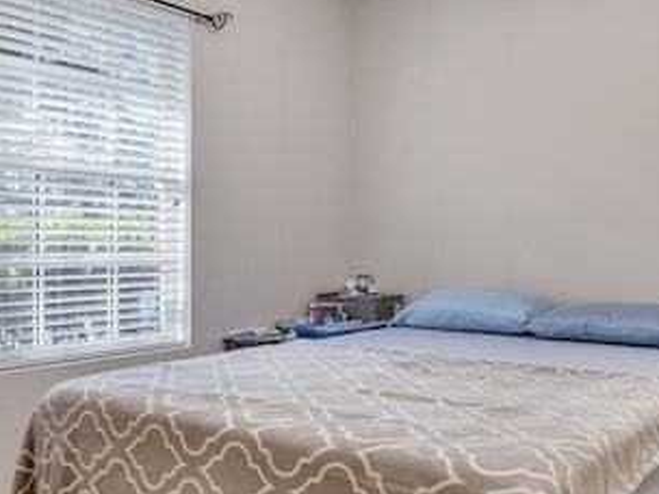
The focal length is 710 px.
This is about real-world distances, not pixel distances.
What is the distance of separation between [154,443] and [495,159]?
2.41 m

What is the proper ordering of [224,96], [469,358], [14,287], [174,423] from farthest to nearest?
[224,96] → [14,287] → [469,358] → [174,423]

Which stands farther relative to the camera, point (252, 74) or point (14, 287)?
point (252, 74)

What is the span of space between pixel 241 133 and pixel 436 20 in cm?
123

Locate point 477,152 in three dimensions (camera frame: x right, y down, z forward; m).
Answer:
(0.79, -0.50, 3.73)

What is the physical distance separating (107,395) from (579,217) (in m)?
2.27

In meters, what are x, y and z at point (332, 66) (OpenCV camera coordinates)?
(0.04, -1.04, 4.24)

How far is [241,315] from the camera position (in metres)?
3.74

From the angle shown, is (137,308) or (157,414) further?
(137,308)

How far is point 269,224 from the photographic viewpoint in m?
3.87

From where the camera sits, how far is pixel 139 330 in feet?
11.1

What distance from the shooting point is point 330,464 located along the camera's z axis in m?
1.47

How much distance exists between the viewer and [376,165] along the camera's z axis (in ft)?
13.8

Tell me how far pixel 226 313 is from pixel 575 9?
2.26 meters

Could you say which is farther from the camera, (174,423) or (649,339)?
(649,339)

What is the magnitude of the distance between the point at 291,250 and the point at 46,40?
1514 millimetres

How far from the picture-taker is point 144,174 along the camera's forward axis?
3.36m

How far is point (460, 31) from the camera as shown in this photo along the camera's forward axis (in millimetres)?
3816

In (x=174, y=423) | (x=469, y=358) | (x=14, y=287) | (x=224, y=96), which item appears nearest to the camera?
(x=174, y=423)

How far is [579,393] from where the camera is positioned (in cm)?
189

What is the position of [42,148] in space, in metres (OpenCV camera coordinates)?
(-1.09, -0.38, 3.05)

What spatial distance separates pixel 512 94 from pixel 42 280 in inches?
90.8

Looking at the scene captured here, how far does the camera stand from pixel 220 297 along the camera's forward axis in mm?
3640
